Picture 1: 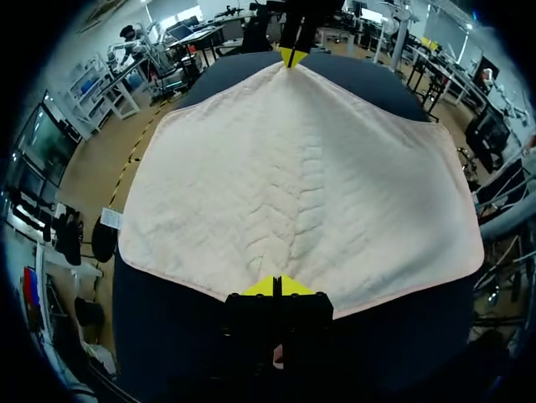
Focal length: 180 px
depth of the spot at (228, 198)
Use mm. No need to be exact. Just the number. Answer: 237
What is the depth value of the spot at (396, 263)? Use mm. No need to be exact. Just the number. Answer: 182
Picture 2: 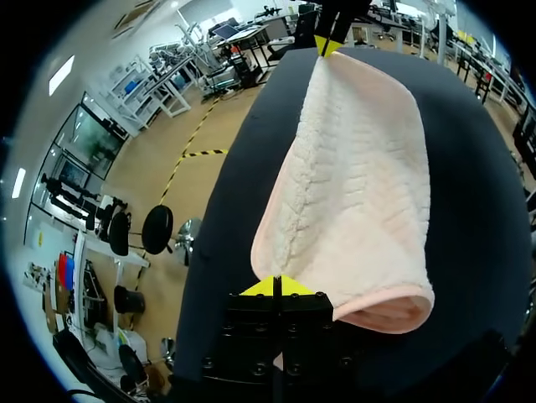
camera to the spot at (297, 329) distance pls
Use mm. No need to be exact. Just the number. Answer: 69
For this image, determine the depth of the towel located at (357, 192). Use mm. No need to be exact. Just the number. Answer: 160
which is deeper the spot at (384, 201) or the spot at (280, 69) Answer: spot at (280, 69)
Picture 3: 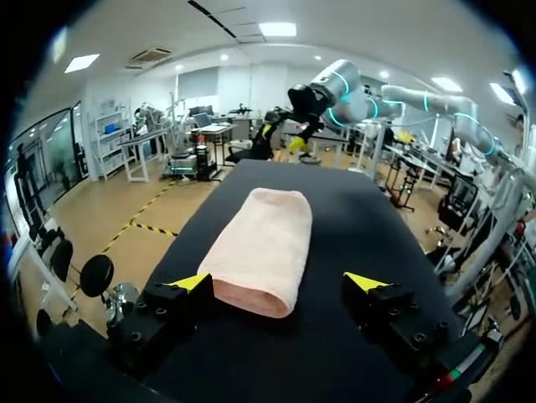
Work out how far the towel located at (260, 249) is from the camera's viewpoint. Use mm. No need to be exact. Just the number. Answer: 345
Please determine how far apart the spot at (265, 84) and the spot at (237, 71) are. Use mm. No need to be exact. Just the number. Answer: 849
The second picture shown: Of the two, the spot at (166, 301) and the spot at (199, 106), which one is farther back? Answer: spot at (199, 106)
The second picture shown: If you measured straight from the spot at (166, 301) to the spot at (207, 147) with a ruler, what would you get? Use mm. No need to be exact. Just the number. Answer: 1407
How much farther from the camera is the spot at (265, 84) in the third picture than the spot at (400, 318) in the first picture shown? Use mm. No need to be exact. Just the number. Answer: 3517
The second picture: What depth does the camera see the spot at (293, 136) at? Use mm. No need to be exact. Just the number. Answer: 265
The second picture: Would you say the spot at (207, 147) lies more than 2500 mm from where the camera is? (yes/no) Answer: No
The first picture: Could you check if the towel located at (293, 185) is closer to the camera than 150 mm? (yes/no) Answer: No
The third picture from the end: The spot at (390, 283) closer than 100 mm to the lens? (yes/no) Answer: No
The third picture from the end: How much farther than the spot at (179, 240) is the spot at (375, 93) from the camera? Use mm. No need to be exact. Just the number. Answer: 111
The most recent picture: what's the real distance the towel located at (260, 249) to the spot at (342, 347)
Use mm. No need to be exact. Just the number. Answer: 241
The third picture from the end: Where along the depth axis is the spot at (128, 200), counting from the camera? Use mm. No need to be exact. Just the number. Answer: 250
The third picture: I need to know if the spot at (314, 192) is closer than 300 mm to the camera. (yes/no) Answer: No
